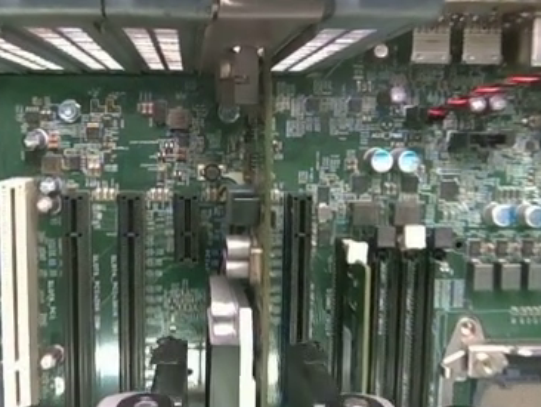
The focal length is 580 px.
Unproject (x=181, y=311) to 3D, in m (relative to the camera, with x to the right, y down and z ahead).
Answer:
(-0.034, 0.041, 0.219)

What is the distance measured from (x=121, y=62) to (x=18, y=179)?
0.201ft

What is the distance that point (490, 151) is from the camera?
0.229 metres

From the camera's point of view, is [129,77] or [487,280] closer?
[129,77]

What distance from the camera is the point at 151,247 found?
0.706 feet

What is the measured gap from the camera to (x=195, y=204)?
213 mm

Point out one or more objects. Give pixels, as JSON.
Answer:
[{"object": "gpu", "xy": [232, 381]}]

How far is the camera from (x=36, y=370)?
0.208 meters

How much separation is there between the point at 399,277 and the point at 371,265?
0.043 ft

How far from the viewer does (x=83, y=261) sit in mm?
212

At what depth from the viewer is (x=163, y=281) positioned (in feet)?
0.712

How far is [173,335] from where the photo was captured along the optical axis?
220 millimetres

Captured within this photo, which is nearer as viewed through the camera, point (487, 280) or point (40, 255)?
point (40, 255)

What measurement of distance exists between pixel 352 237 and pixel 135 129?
0.296 ft

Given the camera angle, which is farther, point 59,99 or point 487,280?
point 487,280

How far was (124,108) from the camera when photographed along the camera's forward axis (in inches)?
8.19

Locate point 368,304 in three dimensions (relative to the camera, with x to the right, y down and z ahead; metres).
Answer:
(0.035, 0.036, 0.215)

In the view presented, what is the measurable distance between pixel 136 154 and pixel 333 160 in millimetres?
73
